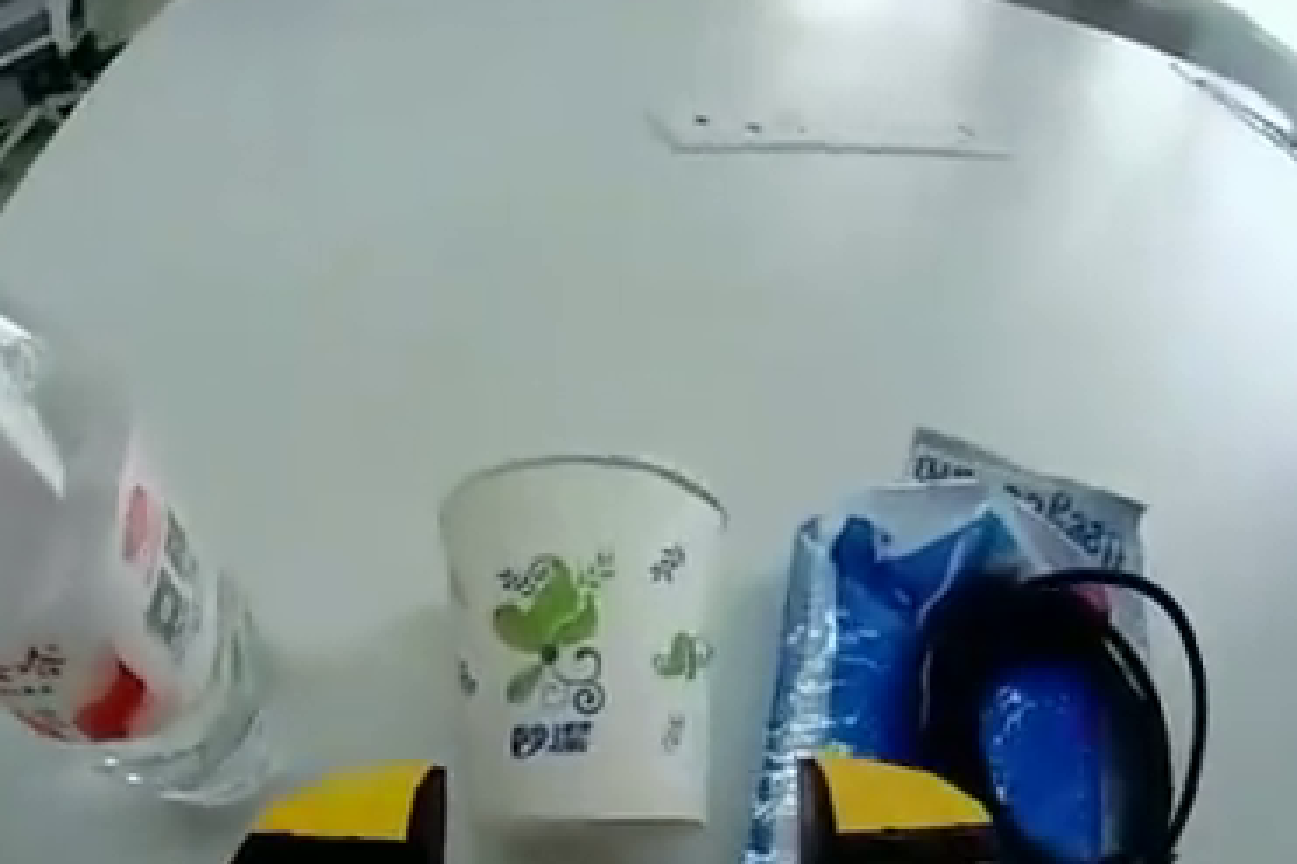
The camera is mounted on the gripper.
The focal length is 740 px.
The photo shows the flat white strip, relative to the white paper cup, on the right.
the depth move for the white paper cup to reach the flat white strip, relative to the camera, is farther
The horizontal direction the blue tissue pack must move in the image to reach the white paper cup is left.
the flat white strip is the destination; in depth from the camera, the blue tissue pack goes farther
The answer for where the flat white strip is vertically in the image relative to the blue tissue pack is up.
